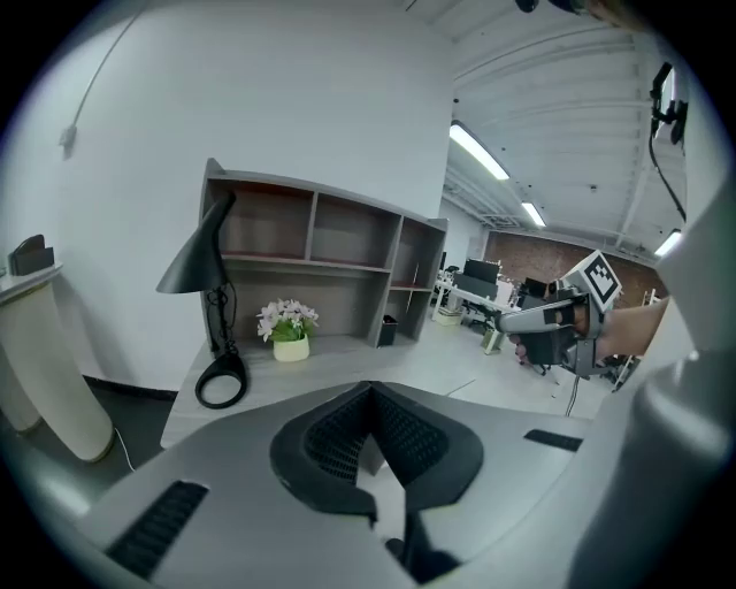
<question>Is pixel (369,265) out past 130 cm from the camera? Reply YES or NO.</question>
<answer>NO</answer>
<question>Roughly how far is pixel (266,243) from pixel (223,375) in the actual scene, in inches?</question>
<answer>17.5 in</answer>
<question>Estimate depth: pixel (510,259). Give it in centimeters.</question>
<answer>412.7 cm</answer>
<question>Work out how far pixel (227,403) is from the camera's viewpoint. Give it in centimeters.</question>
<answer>31.5 cm</answer>
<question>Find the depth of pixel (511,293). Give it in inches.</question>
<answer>80.6 in</answer>
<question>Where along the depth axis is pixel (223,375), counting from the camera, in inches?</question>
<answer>15.5 in</answer>
